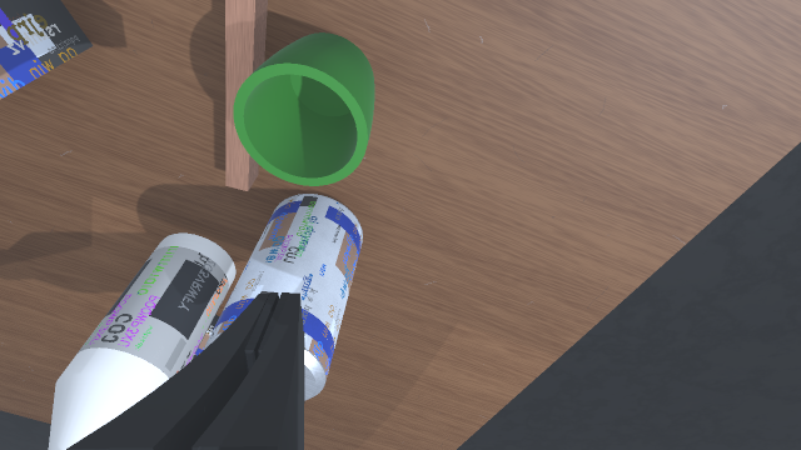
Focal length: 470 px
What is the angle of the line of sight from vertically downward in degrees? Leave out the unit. 40
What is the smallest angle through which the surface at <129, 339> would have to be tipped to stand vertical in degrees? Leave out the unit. 0
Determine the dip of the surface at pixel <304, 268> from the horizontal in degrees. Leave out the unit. 90
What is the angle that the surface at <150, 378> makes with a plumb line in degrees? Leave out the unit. 0
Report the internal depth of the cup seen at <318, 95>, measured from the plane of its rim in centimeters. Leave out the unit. 6
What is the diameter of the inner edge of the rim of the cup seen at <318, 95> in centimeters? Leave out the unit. 5
